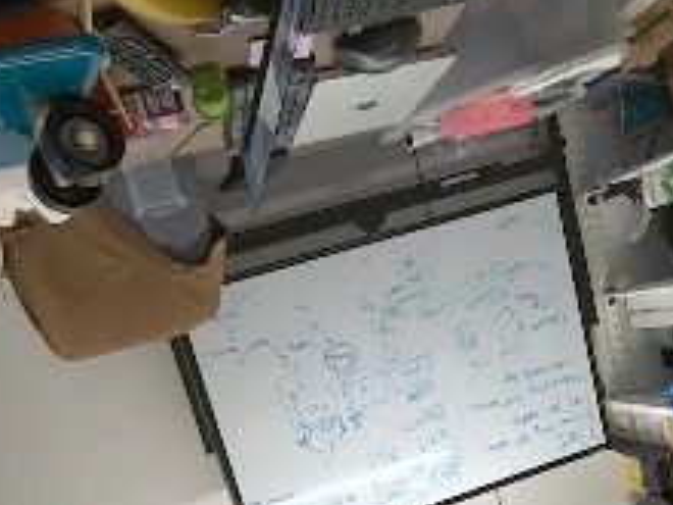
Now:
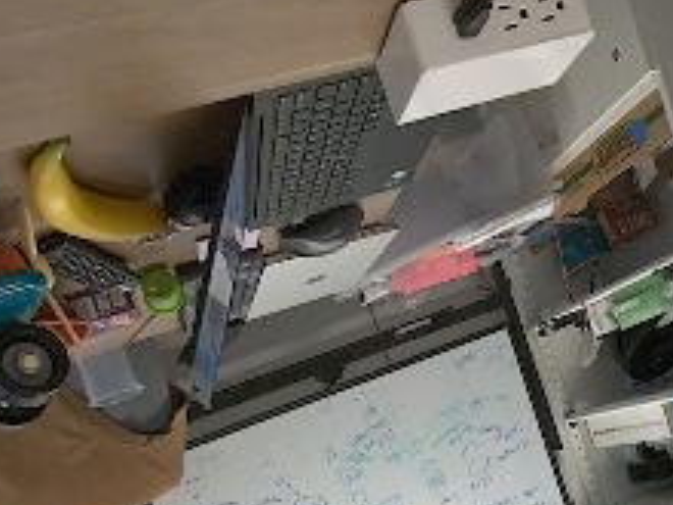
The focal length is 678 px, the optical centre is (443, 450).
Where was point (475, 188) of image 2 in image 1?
[538, 28]
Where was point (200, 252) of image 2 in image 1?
[252, 56]
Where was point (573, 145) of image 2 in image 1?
out of view
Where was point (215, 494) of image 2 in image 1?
[249, 331]
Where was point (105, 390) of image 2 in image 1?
[151, 200]
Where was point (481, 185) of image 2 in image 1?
[545, 25]
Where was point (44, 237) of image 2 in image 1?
[101, 11]
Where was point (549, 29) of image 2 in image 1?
out of view
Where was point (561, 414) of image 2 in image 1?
[601, 289]
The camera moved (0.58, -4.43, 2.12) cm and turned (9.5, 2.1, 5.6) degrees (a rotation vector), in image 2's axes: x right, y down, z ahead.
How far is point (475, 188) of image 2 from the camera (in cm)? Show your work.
In image 1: (538, 28)
Lens distortion: small, but non-square pixels can throw off triangulation
Estimated depth: about 154.8 cm
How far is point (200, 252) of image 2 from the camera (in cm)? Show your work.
In image 1: (252, 56)
Lens distortion: small, but non-square pixels can throw off triangulation
Estimated depth: about 85.5 cm
